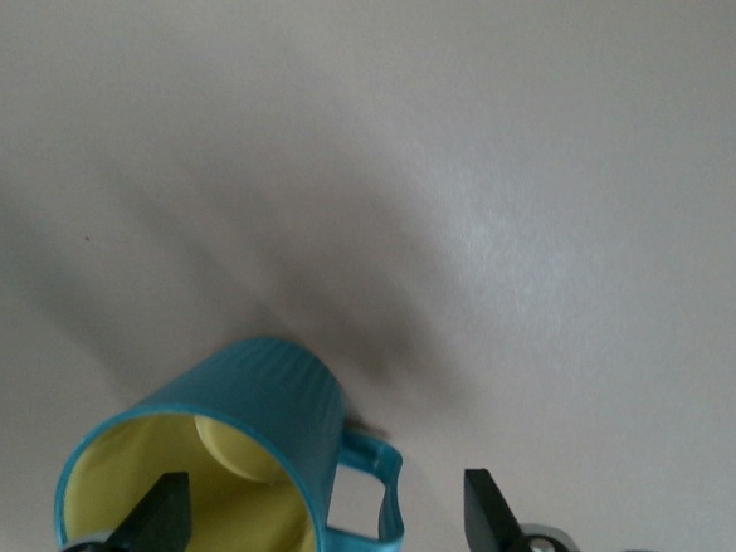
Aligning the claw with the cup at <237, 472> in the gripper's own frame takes 4.6 cm to the left and 2.8 cm down.
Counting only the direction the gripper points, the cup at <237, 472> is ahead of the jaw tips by 6.4 cm.
